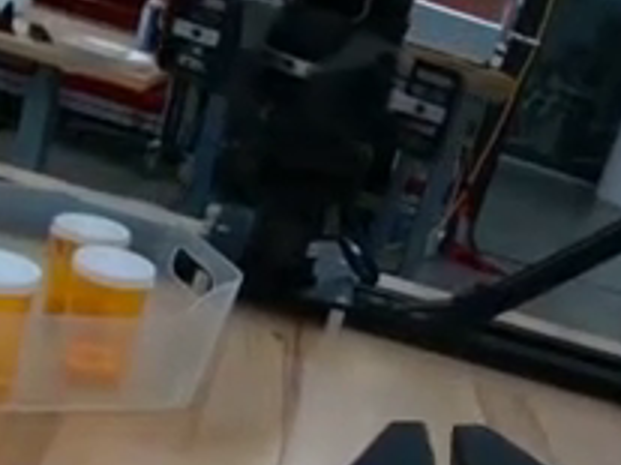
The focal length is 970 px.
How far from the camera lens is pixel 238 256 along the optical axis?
75.6 centimetres

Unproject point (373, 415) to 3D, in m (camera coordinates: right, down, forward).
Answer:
(0.041, 0.118, 0.615)

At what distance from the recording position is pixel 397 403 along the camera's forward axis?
0.642 meters

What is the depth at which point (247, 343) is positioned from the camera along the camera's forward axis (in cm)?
67.5

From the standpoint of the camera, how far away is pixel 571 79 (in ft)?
15.786

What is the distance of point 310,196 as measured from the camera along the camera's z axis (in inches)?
29.60

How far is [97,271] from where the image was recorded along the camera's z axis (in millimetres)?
528

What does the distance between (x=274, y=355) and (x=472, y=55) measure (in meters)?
2.038

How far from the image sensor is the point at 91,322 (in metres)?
0.500

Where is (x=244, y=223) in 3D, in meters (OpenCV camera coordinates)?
(-0.051, -0.006, 0.775)

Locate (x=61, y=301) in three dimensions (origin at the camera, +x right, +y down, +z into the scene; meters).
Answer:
(-0.140, 0.040, 0.556)

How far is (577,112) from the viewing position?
15.818ft

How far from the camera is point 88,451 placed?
47.7 centimetres
